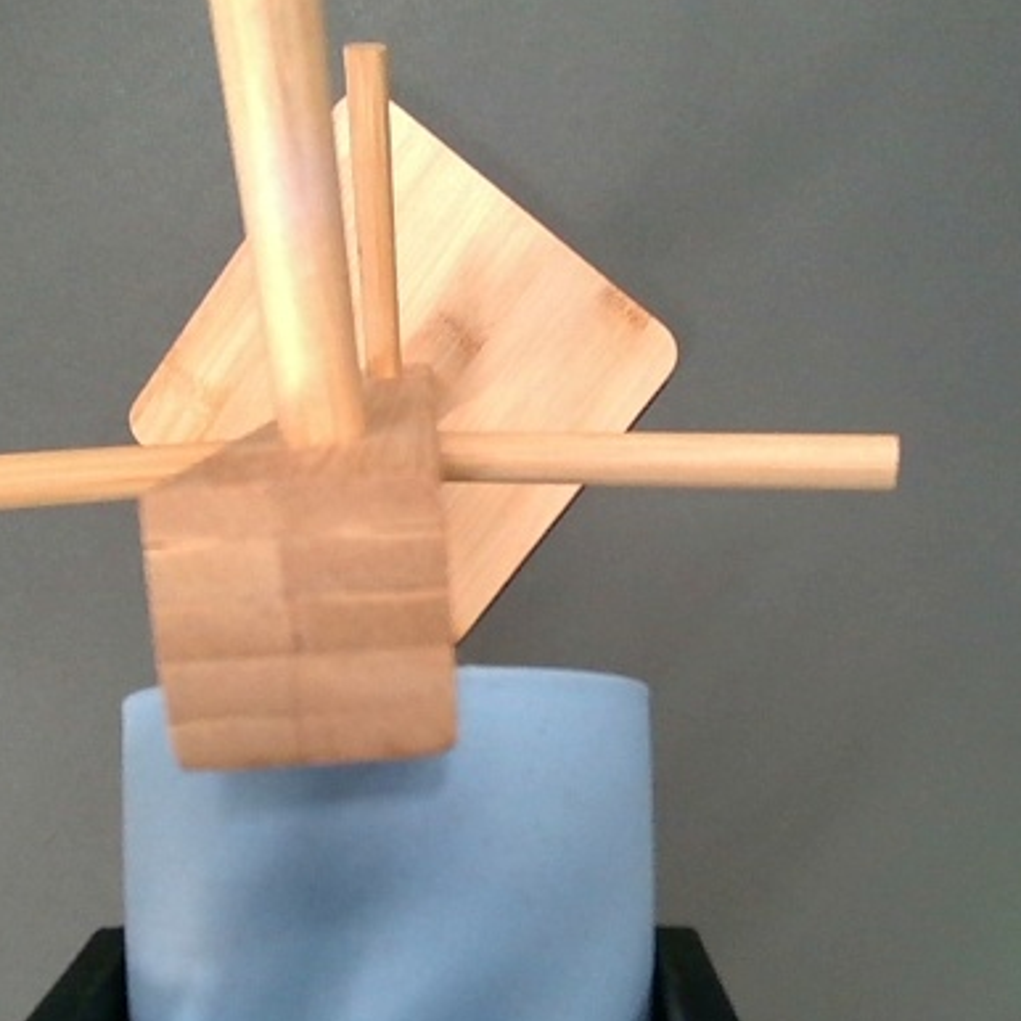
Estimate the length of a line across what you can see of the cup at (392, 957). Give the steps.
Real size ≈ 6.3 cm
Edge pixels: (128, 957), (652, 957)
Size in the image = 652 - 128 = 524 px
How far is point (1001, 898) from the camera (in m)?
0.489
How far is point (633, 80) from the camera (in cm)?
39.0
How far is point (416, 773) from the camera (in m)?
0.108
